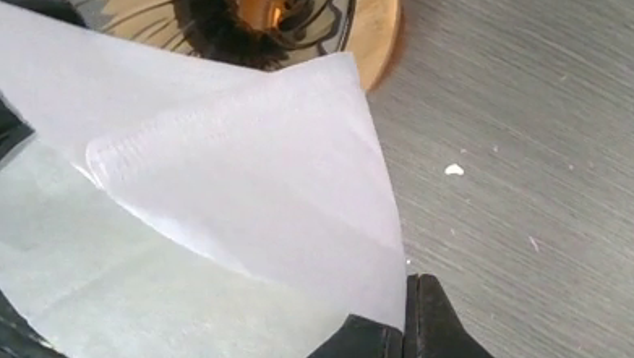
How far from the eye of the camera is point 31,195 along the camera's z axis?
164 mm

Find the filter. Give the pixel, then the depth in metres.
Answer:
[226, 195], 0.139 metres

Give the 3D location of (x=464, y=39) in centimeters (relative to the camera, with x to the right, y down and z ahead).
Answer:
(8.5, -8.0, 39.8)

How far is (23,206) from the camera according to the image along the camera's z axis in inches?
6.44

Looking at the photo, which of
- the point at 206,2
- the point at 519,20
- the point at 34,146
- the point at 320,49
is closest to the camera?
the point at 34,146

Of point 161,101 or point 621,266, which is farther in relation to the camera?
point 621,266

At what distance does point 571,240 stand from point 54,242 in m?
0.317

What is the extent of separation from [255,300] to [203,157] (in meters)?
0.031

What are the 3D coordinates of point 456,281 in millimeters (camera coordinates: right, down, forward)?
(86, 63, 421)

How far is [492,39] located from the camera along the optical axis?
1.293 feet

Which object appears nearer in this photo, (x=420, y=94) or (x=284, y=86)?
(x=284, y=86)

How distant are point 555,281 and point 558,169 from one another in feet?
0.223

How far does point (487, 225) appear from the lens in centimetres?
41.1

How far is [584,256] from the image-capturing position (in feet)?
1.307

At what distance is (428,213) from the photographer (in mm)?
419

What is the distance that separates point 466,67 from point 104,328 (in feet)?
0.971

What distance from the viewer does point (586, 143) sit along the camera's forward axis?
389 millimetres

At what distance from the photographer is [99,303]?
0.505 ft
